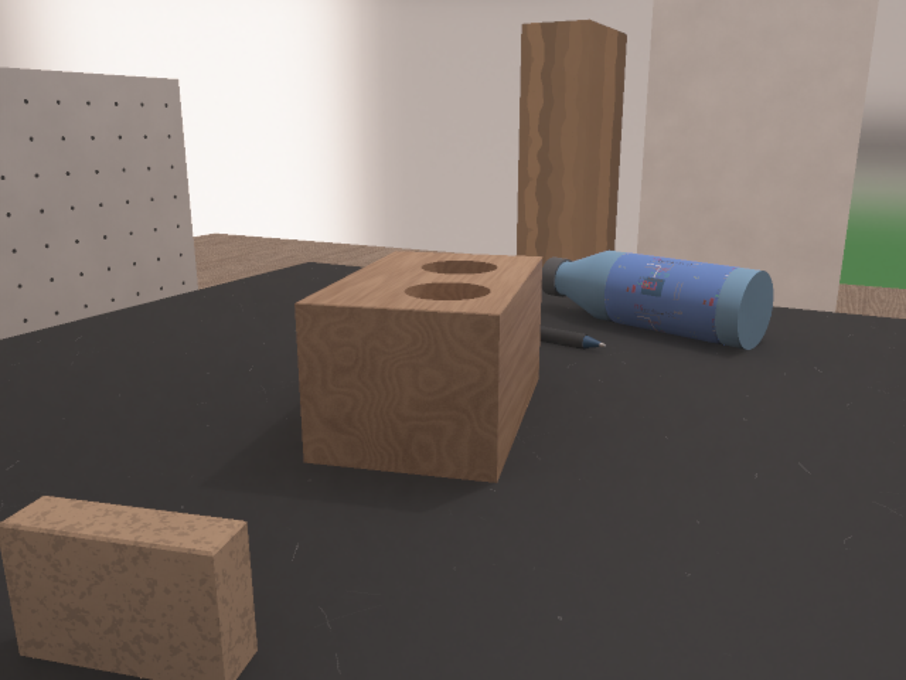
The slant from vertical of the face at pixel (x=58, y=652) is 0 degrees.
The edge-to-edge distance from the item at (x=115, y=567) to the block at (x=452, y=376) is 12 centimetres.
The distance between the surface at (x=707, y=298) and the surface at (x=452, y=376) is 25 centimetres.
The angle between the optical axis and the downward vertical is 74 degrees.
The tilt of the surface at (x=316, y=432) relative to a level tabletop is 90 degrees.
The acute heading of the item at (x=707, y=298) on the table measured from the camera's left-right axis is 45 degrees.
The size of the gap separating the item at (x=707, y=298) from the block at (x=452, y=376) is 12 centimetres.
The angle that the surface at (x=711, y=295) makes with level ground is 66 degrees.
